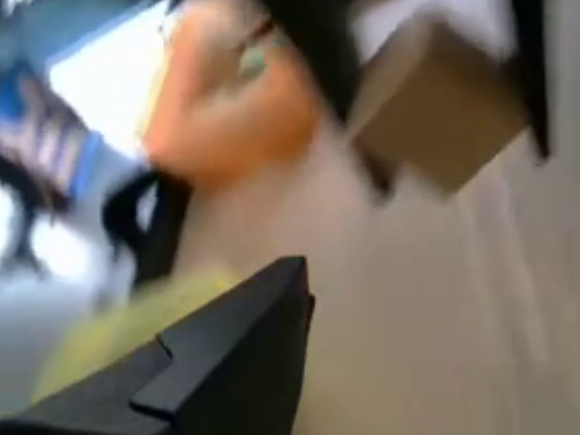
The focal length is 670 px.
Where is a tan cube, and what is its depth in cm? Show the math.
Pixel: (436, 110)
Edges: (372, 59), (492, 156)
Size in pixels = √((492 - 372)² + (156 - 59)²) = 154 px
Physical size ≈ 3.9 cm
Distance from the camera = focal length × physical size / size in pixels = 670 × 3.9 / 154 = 17.0 cm
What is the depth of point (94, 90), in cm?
311.2
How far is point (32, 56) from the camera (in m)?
2.82
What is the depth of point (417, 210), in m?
0.39
